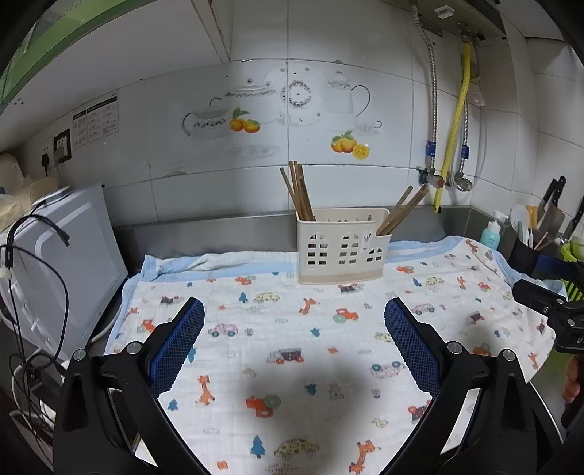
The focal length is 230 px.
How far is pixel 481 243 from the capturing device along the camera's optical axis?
1.676 feet

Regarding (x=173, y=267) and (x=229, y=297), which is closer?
(x=229, y=297)

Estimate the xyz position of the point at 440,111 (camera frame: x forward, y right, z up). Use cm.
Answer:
(46.7, 41.5, 35.6)

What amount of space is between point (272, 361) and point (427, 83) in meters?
0.74

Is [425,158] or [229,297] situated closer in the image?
[229,297]

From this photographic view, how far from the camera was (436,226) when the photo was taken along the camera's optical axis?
0.61 metres

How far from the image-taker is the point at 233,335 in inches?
13.36

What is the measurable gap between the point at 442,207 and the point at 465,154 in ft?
0.61

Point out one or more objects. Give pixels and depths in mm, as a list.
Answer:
- printed cloth (292,365): 291 mm

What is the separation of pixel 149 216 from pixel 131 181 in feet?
0.34

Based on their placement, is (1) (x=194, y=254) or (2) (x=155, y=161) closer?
(2) (x=155, y=161)

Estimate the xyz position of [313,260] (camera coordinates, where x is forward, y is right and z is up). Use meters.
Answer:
(0.441, 0.039, -0.047)

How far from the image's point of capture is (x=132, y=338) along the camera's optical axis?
0.30 metres

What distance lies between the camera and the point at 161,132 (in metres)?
0.40

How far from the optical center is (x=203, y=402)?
0.22m

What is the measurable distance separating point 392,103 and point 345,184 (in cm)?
25.1

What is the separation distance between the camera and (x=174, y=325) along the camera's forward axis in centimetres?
8.2

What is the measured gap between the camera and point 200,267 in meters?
0.50
